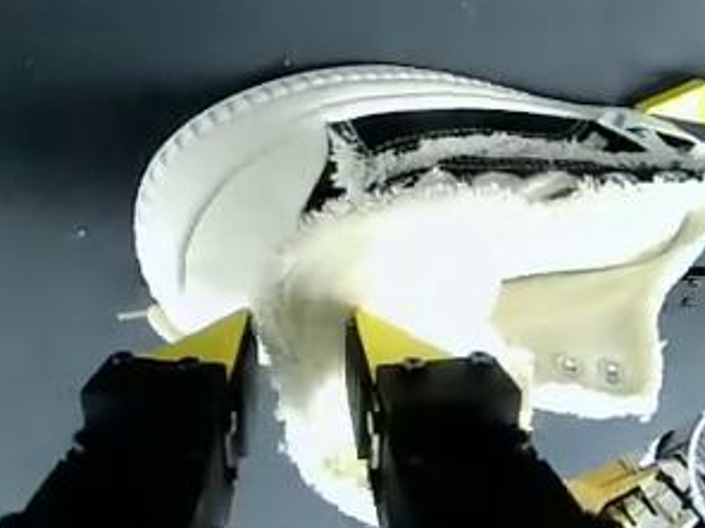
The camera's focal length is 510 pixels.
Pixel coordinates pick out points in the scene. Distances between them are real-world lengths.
| spatial distance pixel (x=210, y=405) to pixel (x=389, y=455) | 30 millimetres. |
| distance camera to pixel (x=694, y=291) | 233 millimetres. |
| spatial distance pixel (x=694, y=291) to pixel (x=63, y=422) | 332 millimetres. |
